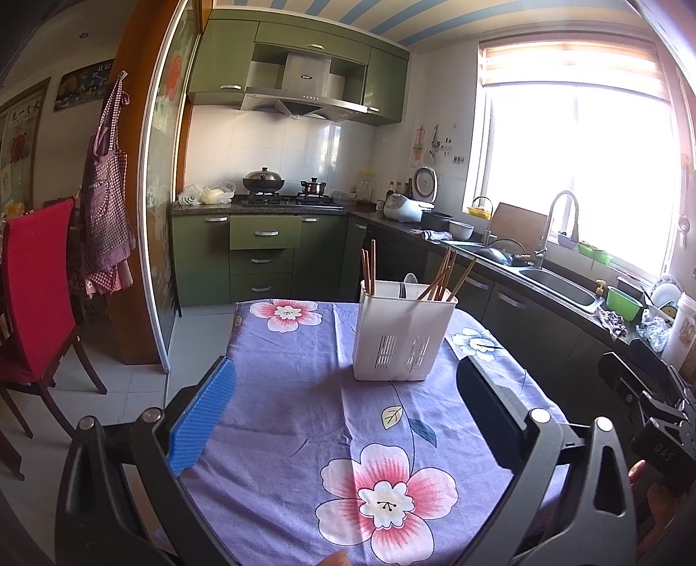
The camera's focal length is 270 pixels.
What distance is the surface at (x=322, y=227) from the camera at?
189.2 centimetres

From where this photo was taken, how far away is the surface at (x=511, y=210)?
132.3 centimetres

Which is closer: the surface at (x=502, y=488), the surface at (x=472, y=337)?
the surface at (x=502, y=488)

